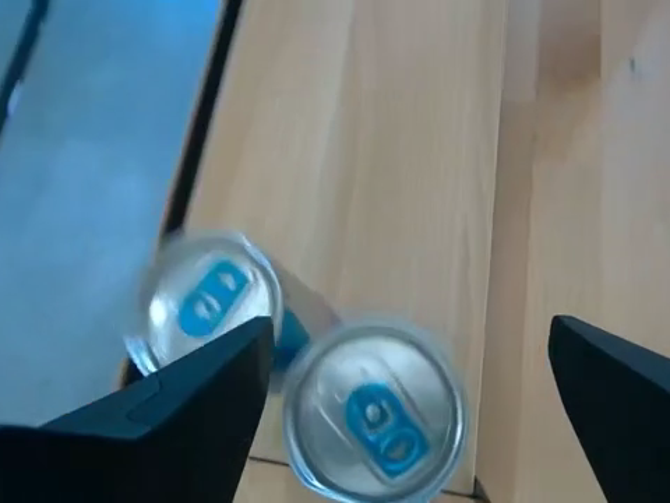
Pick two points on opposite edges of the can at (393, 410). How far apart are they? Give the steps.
Physical size: about 5.0 cm
Edges: (284, 410), (466, 410)
Apparent size = 466 - 284 = 182 px
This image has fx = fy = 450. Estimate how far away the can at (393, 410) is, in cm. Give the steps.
Depth = focal length * physical size / apparent size = 450 * 5.0 / 182 = 12.4 cm
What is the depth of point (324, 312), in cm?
26.9
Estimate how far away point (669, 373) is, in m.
0.073
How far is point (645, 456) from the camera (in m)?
0.073
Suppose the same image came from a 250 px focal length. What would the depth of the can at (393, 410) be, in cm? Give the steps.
Depth = focal length * physical size / apparent size = 250 * 5.0 / 182 = 6.9 cm
